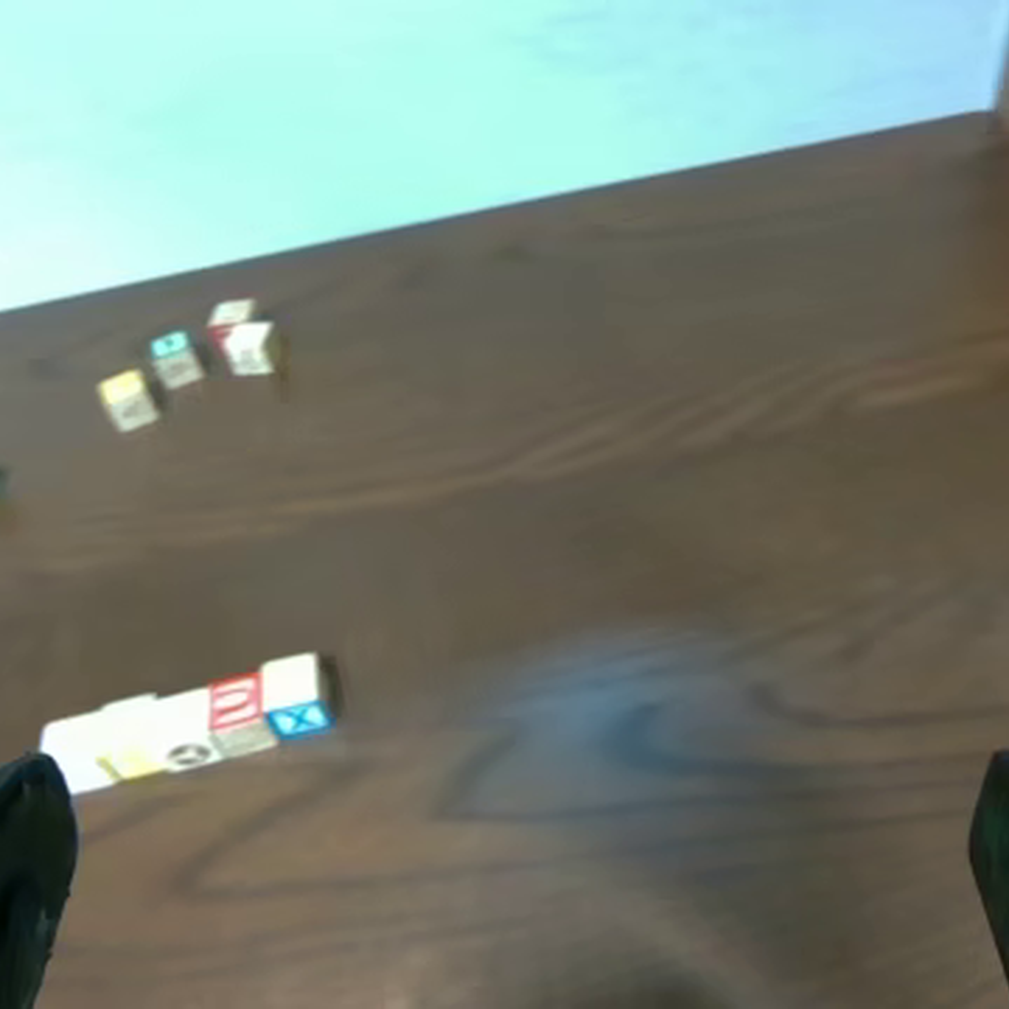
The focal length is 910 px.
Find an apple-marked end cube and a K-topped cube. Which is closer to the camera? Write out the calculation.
Apple-marked end cube: at (295, 676), depth ~ 49.1 cm
K-topped cube: at (169, 351), depth ~ 71.0 cm
Depths: 49.1 < 71.0
Answer: apple-marked end cube
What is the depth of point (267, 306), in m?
0.784
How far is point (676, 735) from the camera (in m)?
0.470
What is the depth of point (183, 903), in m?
0.449
